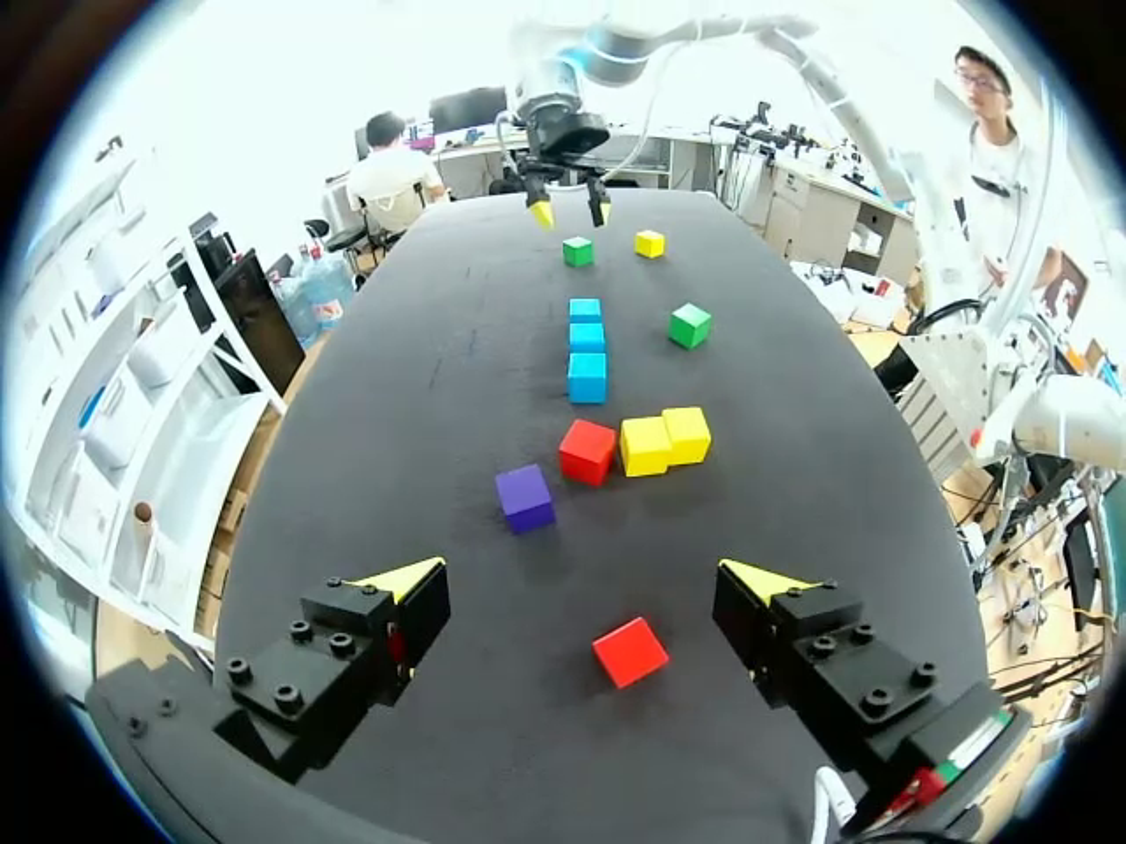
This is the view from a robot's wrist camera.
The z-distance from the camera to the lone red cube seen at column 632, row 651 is 166 millimetres.
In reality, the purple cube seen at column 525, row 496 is 30 millimetres wide.
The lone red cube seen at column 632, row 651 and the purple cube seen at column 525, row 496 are 113 millimetres apart.
